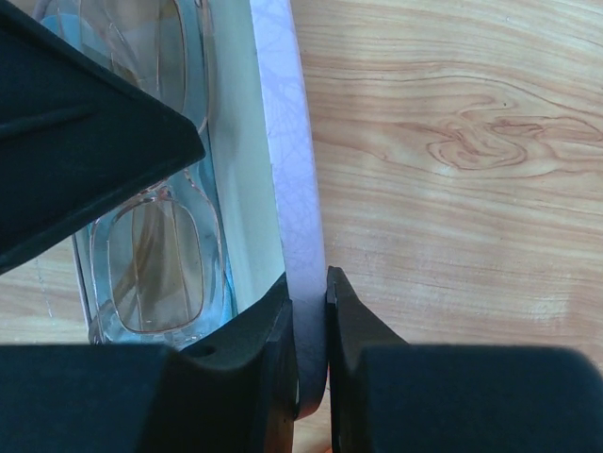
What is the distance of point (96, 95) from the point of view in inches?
4.20

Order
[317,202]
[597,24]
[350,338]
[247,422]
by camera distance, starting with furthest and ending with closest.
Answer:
1. [597,24]
2. [317,202]
3. [350,338]
4. [247,422]

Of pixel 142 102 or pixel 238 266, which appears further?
pixel 238 266

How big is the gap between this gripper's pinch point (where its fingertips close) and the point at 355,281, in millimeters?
39

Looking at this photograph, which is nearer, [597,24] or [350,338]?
[350,338]

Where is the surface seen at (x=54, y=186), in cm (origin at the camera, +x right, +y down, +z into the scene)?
(-5.7, -0.9, 9.8)

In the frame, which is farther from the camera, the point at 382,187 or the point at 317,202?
the point at 382,187

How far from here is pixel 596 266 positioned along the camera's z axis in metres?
0.18

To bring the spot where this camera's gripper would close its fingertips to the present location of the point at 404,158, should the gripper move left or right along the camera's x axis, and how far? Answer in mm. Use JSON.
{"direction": "right", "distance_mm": 41}

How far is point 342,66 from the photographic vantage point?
0.17 metres

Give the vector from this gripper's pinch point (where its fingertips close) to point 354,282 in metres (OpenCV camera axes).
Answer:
(0.019, 0.007, 0.034)

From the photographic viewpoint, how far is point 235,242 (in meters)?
0.18

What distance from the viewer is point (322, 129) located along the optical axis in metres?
0.18

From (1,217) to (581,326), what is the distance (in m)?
0.22

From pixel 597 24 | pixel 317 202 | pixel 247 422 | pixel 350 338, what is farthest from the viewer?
pixel 597 24

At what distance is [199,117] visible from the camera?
17.6 cm

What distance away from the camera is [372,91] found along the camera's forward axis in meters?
0.17

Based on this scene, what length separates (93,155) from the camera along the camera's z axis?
4.13 inches

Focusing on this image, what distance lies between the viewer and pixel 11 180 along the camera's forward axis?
0.299 feet

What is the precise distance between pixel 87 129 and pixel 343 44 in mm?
113

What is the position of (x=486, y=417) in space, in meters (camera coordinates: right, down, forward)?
(0.014, 0.014, 0.029)

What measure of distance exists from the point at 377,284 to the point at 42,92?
0.458 ft

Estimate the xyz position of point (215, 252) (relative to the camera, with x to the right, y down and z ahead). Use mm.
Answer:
(-38, 11, 182)

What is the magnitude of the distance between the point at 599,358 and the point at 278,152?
0.619 feet

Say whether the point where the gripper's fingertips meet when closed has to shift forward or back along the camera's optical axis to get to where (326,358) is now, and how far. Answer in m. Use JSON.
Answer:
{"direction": "back", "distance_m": 0.037}

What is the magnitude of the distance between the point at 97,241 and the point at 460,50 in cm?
17.9

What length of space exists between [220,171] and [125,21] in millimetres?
74
